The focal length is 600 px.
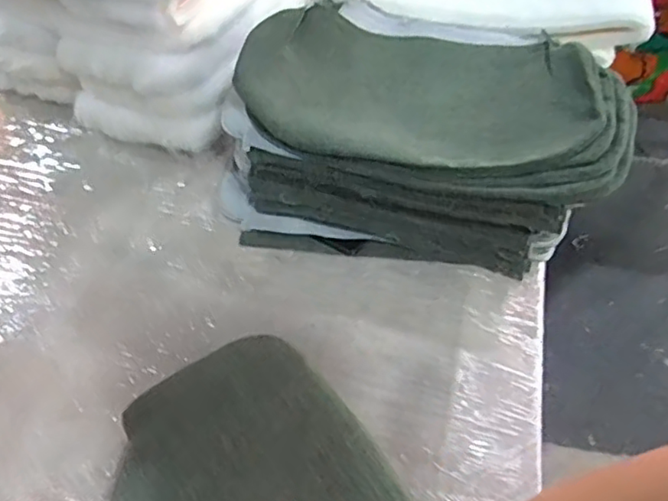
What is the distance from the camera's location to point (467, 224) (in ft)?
2.482

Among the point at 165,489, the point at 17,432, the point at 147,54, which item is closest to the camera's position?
the point at 165,489

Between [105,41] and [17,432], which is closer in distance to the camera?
[17,432]

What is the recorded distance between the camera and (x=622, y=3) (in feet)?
2.974

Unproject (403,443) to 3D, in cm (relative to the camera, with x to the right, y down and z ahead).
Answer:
(7.7, 21.3, 67.4)

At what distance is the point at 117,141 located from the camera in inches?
37.61

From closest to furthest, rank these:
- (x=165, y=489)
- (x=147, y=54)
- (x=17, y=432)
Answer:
(x=165, y=489)
(x=17, y=432)
(x=147, y=54)

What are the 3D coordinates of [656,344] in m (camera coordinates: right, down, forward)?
(0.802, 0.233, 1.494)

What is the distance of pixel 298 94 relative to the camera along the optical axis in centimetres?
77.8

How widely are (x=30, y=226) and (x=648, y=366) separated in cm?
137.4

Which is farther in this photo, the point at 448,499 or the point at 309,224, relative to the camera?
the point at 309,224

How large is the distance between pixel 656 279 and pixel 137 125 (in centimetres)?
139.2

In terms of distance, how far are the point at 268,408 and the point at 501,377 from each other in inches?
11.05

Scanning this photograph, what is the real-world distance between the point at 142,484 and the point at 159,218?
375 mm

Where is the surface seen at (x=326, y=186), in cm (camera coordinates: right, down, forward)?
(-1.0, -8.3, 77.5)

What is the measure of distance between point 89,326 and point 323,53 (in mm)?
472

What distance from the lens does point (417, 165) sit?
0.701 m

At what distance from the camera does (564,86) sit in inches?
29.77

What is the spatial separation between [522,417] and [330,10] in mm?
592

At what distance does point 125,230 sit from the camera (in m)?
0.852

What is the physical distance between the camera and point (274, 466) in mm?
611

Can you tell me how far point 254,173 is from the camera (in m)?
0.812
